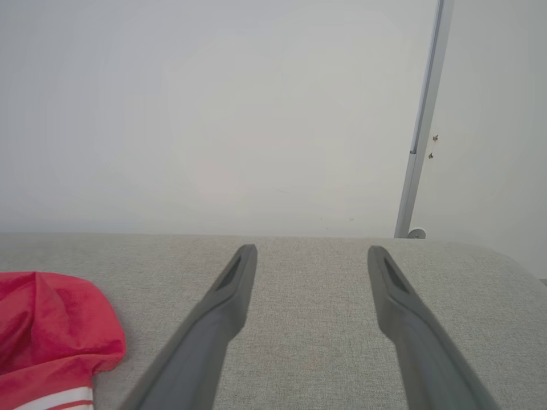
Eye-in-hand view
Input: Estimate how far the spot at pixel column 349, row 201 lies from the spot at pixel column 447, row 200 in the physical scene. Report lengths in mm. Tell me briefly.
Output: Estimated: 247 mm.
Input: From this vantage point, how far off is the spot at pixel column 349, row 201 (mm)? Tell me briefly.
Output: Depth: 567 mm.
Input: please estimate depth for the spot at pixel column 122, row 197
Report lengths in mm. Tell me briefly.
Output: 596 mm or so.
Input: Camera distance of the spot at pixel column 159, row 229 (mm)? Tell me briefly.
Output: Depth: 624 mm.
Input: How far does the spot at pixel column 437, row 356 sit from the spot at pixel column 122, row 197 (mm)? Tell me briefly.
Output: About 633 mm.
Input: How far back is the spot at pixel column 503, row 54 relative to the spot at pixel column 437, row 356, as seen by the camera (mm)? Tell me briefly.
Output: By about 408 mm.
Input: Depth of the spot at pixel column 386, row 221 from the viewer (mm)? Tell me briefly.
Output: 582 mm, roughly.
